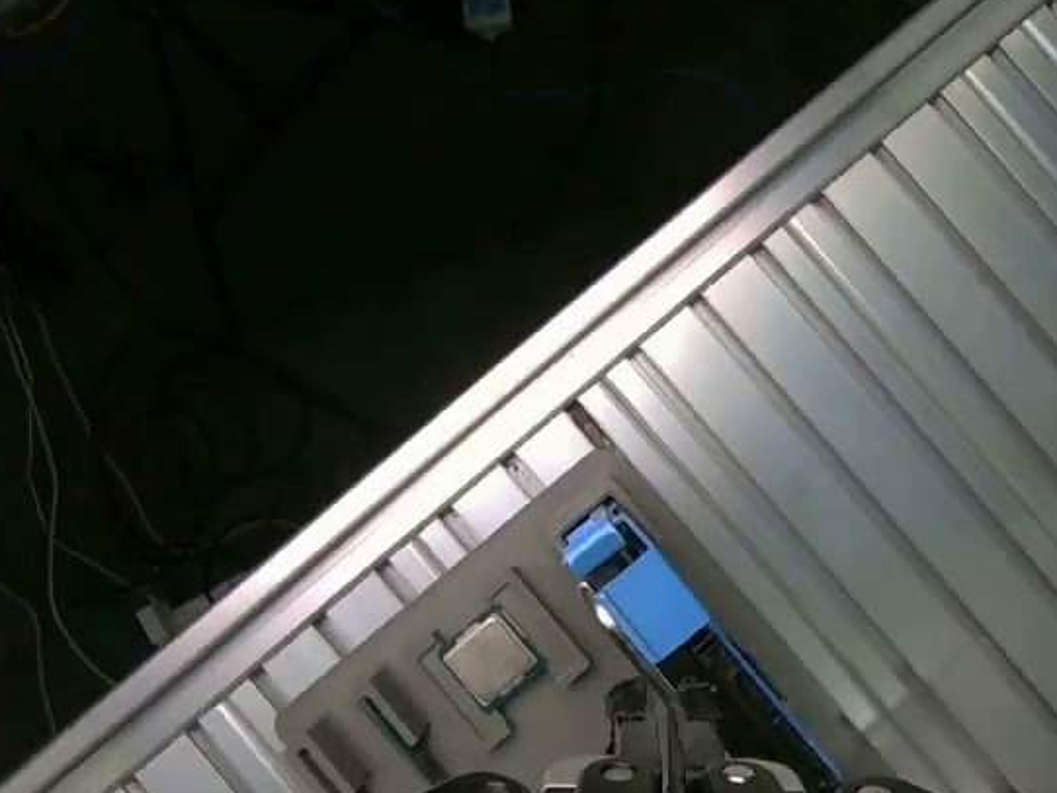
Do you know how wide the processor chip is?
3.3cm
